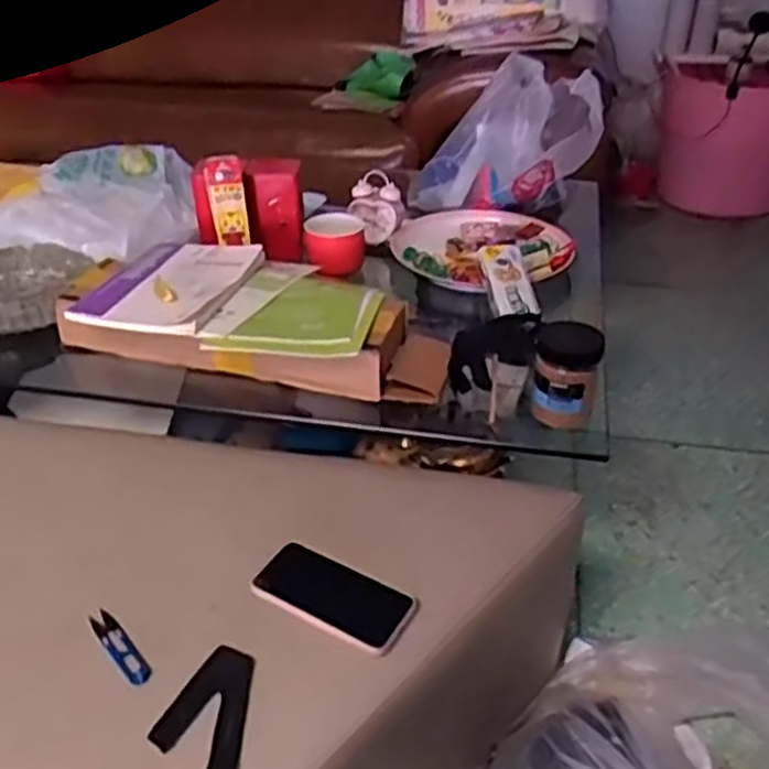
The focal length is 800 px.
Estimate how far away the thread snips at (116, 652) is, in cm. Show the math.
Opposite edges: (92, 616), (142, 685)
Real span across the line of sight ~ 8.1 cm
Span in pixels = sqrt((142 - 92)**2 + (685 - 616)**2) = 85 px
Depth = focal length * real span / span in pixels = 800 * 8.1 / 85 = 76.2 cm
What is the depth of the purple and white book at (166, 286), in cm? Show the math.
Opposite edges: (64, 316), (262, 249)
Real span across the line of sight ~ 29.6 cm
Span in pixels = sqrt((262 - 64)**2 + (316 - 249)**2) = 209 px
Depth = focal length * real span / span in pixels = 800 * 29.6 / 209 = 113.3 cm
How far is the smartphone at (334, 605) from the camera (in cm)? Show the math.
Opposite edges: (265, 564), (402, 630)
Real span across the line of sight ~ 15.2 cm
Span in pixels = sqrt((402 - 265)**2 + (630 - 564)**2) = 152 px
Depth = focal length * real span / span in pixels = 800 * 15.2 / 152 = 80.0 cm
